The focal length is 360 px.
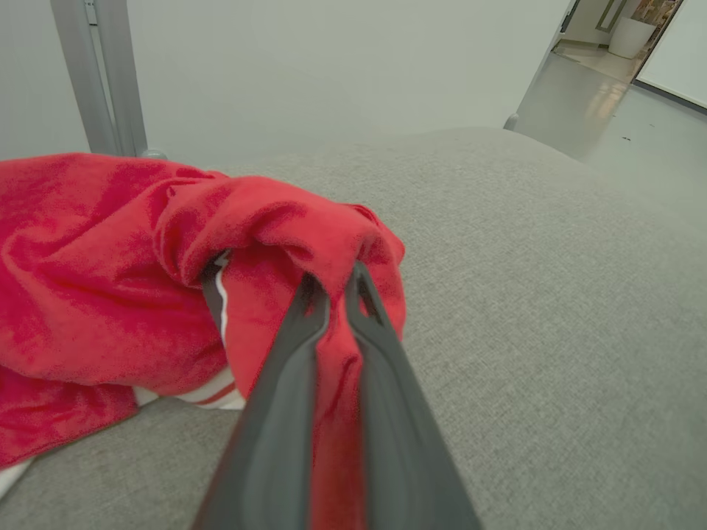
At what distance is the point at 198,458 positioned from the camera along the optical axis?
0.427 feet

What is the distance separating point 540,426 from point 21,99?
591 mm

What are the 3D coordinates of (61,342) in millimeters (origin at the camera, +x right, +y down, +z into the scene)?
(-92, 25, 105)

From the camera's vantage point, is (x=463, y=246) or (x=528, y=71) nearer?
(x=463, y=246)

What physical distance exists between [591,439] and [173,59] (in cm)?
57.8

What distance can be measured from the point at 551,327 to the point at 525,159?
0.285m

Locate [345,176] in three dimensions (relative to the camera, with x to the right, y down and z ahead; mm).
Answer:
(-7, -80, 318)

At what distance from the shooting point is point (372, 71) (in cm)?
66.0

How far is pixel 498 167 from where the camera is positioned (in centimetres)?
40.0

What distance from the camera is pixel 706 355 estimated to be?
0.249m

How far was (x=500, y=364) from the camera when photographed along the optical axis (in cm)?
19.7

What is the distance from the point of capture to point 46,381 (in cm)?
11.8

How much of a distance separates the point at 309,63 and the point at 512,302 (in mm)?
520

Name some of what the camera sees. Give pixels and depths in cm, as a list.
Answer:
- garment (38, 287): 10.8 cm

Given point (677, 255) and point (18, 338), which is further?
point (677, 255)

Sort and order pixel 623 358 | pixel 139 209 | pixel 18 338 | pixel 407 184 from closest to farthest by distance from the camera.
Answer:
pixel 18 338 < pixel 139 209 < pixel 623 358 < pixel 407 184

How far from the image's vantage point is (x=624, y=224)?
0.364 meters

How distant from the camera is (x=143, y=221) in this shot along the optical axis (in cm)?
12.5
